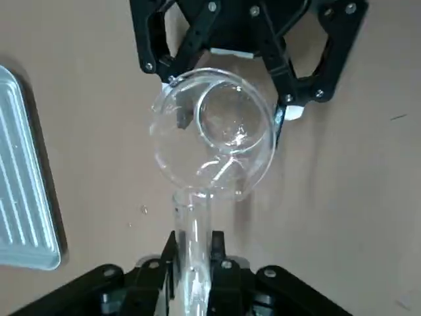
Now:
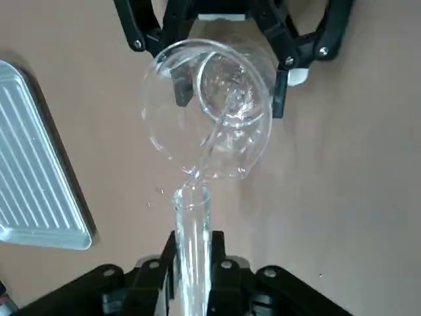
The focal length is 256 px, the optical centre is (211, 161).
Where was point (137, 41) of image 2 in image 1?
[148, 64]
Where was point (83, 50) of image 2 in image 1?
[87, 65]
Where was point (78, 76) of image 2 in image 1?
[77, 89]
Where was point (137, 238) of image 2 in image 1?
[112, 260]
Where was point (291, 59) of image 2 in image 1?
[291, 97]
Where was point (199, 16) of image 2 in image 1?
[211, 49]
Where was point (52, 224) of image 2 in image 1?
[18, 241]
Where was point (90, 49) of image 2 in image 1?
[94, 65]
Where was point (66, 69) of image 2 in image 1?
[65, 81]
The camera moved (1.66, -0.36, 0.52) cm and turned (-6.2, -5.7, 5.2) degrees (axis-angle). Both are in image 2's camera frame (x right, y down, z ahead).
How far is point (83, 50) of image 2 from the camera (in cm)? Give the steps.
Match in image 1: (87, 65)
Lens distortion: small
Without the rotation = (87, 65) rotated by (6.2, 5.7, -5.2) degrees = (103, 48)
Shift in x = 103 - 83 = 20 px
Pixels from centre = 103 - 211 = -108 px
Depth = (focal length × move right - pixels from centre × move ahead) / shift = (256 × 1.66 - (-108) × 0.52) / 20 = (424.96 - (-56.16)) / 20 = 481.12 / 20 = 24.1 cm
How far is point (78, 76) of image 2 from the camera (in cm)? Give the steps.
Match in image 1: (77, 89)
Lens distortion: small
Without the rotation = (77, 89) rotated by (6.2, 5.7, -5.2) degrees = (97, 74)
Shift in x = 97 - 78 = 19 px
Pixels from centre = 97 - 211 = -114 px
Depth = (focal length × move right - pixels from centre × move ahead) / shift = (256 × 1.66 - (-114) × 0.52) / 19 = (424.96 - (-59.28)) / 19 = 484.24 / 19 = 25.5 cm
